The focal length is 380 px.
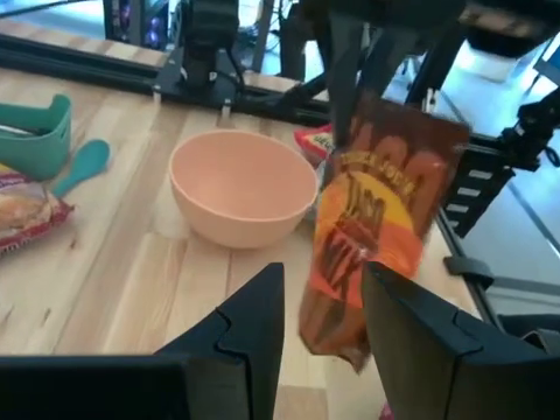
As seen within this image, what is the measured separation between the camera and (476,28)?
198 millimetres

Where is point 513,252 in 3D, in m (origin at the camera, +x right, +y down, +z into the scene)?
(1.259, 0.229, 1.969)

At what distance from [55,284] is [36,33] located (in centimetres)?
56.0

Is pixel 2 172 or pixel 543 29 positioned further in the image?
pixel 2 172

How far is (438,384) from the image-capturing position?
0.206 feet

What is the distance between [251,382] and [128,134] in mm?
514

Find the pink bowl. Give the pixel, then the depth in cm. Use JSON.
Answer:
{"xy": [243, 187], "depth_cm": 44.2}

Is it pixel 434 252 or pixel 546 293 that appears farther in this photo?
pixel 546 293

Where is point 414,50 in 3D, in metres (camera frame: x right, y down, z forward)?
(0.067, -0.079, 0.184)

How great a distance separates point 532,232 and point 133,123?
2346 mm

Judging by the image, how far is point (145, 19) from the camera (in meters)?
1.883

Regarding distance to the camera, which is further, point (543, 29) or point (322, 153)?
point (322, 153)

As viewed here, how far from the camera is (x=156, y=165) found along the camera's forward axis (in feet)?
1.568

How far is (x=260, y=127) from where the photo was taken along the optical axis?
60.7cm

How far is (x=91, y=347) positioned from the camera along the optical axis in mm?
293

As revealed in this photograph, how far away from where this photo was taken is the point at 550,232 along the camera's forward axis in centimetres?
217.5

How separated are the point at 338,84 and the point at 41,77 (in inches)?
22.89

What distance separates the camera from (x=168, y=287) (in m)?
0.348
